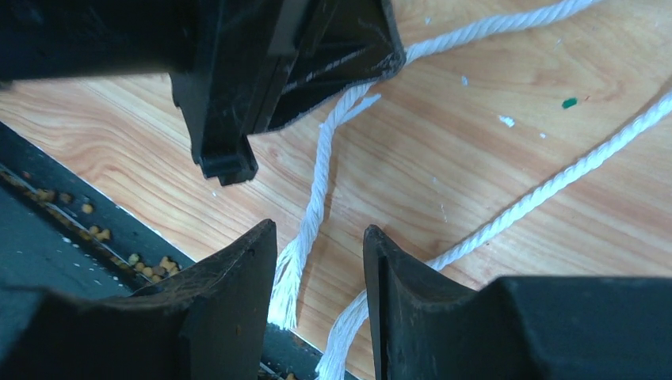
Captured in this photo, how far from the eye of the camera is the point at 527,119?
147 millimetres

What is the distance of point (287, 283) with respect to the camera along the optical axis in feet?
0.563

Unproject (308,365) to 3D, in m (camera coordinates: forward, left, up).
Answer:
(0.187, 0.013, -0.098)

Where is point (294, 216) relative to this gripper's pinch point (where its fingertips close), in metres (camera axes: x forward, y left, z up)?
(0.024, 0.013, 0.003)

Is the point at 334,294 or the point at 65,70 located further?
the point at 334,294

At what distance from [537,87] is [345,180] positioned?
0.095 metres

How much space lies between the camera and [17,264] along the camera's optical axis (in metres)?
0.222

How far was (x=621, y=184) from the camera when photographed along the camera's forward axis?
0.136 m

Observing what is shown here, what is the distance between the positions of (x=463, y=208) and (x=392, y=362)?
0.095m

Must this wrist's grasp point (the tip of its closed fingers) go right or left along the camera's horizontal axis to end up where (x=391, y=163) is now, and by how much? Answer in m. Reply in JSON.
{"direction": "right", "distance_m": 0.034}

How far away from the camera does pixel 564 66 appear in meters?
0.145

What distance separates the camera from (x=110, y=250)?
226mm

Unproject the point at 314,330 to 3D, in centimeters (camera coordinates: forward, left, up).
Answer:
(16.7, 0.9, -7.0)

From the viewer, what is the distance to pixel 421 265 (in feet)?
0.313

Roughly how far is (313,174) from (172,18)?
4.53 inches

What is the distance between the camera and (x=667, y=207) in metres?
0.132

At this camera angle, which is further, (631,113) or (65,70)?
(631,113)

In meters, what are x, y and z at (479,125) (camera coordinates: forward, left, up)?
(0.152, -0.066, 0.028)

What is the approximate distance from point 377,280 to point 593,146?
115 mm

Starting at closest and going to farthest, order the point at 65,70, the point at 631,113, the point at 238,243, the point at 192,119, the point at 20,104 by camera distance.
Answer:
the point at 65,70
the point at 192,119
the point at 238,243
the point at 631,113
the point at 20,104

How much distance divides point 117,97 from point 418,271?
0.212 meters

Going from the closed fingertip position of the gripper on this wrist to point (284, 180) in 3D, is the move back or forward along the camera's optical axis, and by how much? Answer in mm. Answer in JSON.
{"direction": "forward", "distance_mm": 27}

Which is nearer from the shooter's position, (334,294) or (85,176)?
(334,294)

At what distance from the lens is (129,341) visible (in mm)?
49

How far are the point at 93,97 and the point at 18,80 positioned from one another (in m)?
0.187

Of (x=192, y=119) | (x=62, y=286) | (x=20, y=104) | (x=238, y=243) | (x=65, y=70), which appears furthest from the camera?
(x=20, y=104)

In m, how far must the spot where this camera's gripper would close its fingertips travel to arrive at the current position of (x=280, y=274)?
0.040
